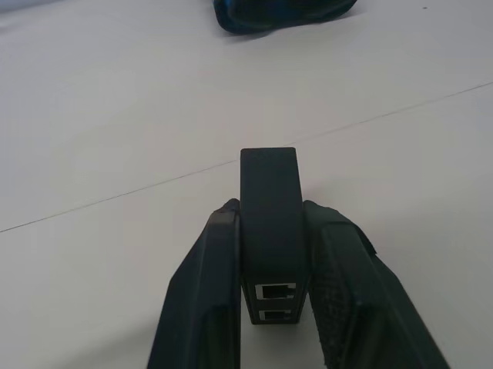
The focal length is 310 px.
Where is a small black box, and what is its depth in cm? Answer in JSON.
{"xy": [268, 223], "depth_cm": 8.1}
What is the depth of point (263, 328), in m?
0.10
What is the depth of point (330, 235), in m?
0.07
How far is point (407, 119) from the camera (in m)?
0.19
